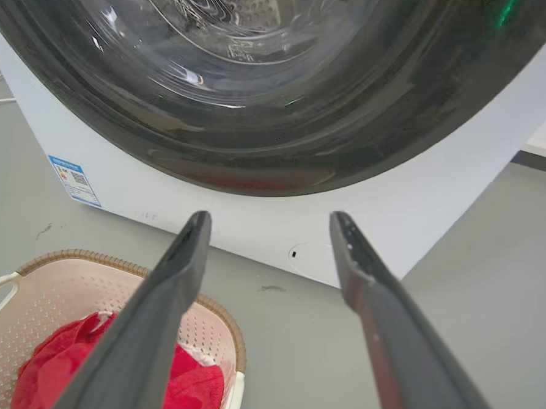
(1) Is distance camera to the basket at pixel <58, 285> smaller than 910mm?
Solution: yes
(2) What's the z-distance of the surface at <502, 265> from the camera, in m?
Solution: 0.643m
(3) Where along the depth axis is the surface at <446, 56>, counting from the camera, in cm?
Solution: 20.8cm
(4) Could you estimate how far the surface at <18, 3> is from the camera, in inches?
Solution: 11.1in
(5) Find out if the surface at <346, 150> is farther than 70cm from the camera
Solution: no
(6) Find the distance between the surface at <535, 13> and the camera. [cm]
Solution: 17.1cm
